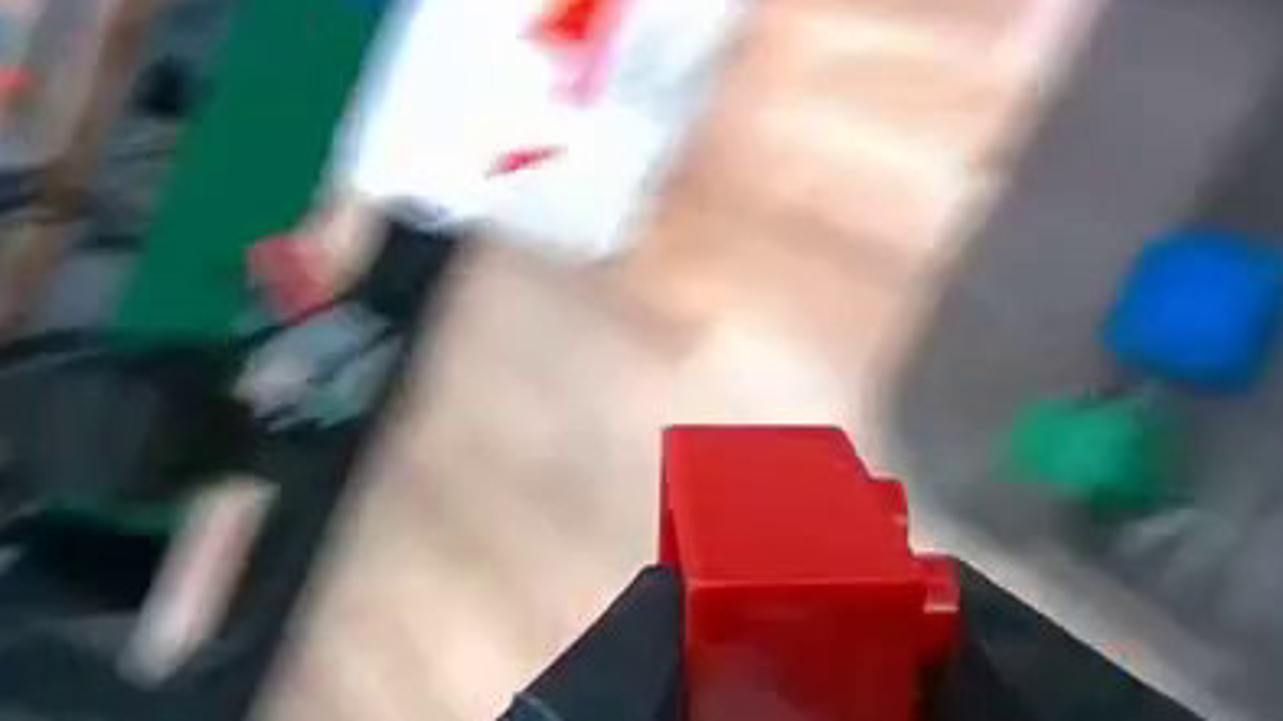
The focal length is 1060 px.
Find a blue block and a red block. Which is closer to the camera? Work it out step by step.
Blue block: at (1199, 314), depth ≈ 27.4 cm
Red block: at (824, 608), depth ≈ 8.9 cm
Depths: 8.9 < 27.4
Closer: red block
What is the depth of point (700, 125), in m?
0.47
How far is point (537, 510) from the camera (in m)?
0.48
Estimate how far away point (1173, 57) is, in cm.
31.9
